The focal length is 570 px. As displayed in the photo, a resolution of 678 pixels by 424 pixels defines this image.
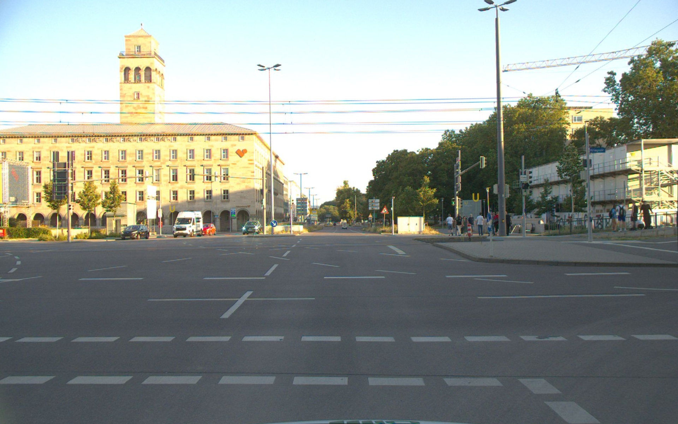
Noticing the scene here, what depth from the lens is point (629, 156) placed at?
59.0m

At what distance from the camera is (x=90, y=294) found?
11229 mm

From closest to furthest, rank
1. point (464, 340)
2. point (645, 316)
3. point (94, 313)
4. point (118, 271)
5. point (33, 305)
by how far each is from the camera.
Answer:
point (464, 340), point (645, 316), point (94, 313), point (33, 305), point (118, 271)

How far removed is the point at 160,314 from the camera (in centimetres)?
889

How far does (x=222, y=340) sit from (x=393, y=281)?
20.3ft

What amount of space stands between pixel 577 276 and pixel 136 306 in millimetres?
9561

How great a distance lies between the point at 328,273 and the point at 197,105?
1496 centimetres

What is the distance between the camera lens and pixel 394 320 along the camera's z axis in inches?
326

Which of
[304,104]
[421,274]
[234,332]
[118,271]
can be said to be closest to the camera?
[234,332]

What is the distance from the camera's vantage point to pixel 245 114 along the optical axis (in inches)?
1154

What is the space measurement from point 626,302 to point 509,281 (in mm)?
3173

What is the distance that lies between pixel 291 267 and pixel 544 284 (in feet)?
24.1

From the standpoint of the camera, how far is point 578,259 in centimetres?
1552

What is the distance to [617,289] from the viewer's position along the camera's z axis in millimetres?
10914

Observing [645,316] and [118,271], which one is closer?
[645,316]

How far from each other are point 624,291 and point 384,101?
58.7 ft

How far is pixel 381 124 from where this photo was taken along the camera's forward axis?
90.0 feet

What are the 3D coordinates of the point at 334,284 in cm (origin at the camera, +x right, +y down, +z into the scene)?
(-22, 156, 1226)

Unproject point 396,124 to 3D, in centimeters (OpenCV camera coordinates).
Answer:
(248, -385, 2740)

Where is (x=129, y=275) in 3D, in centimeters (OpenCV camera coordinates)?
(-562, 165, 1490)

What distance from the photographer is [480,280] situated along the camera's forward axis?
12.8 m

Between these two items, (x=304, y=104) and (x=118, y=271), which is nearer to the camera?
(x=118, y=271)

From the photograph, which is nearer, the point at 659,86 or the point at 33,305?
the point at 33,305
